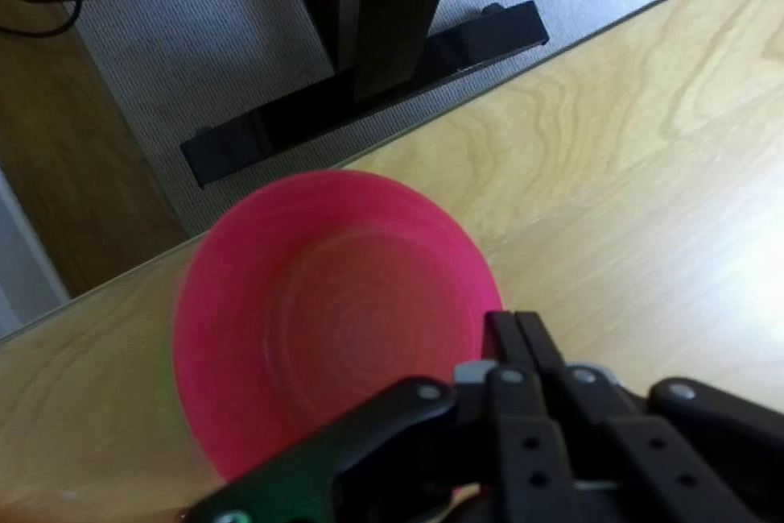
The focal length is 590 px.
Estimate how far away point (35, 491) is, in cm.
27.0
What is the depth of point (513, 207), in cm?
29.3
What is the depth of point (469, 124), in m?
0.29
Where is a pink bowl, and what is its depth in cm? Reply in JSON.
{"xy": [340, 298], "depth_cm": 19.7}
